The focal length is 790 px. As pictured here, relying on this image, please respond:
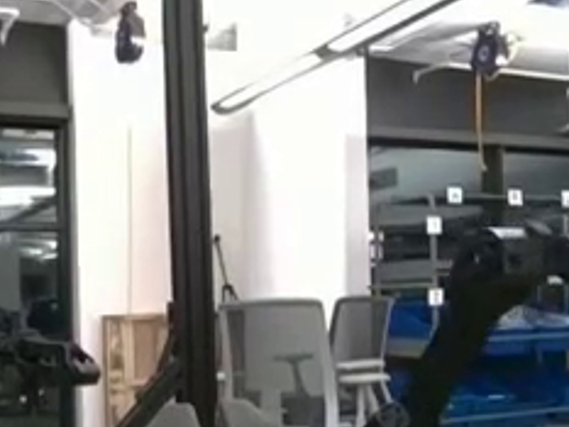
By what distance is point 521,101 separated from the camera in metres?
5.812

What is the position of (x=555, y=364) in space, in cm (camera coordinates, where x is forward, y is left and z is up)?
(527.1, -167.6, -97.1)

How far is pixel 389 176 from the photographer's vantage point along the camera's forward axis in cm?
530.8

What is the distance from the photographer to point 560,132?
5.889m

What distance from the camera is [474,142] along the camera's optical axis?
5599 mm

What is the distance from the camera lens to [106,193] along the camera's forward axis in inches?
177.94

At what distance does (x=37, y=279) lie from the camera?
455.3 centimetres

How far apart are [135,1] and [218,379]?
399.5 centimetres

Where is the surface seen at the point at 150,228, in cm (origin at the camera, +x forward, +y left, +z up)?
(453.2, 78.4, -8.5)

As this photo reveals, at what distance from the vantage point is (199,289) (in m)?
0.812

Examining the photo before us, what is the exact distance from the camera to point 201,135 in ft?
2.745

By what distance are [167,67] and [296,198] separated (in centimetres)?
398.1

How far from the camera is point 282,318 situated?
3399mm

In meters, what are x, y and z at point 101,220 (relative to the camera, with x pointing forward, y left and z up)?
(4.491, 1.063, -0.040)

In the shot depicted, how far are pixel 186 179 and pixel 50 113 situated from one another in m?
4.066

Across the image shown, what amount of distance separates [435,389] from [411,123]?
4.667 m
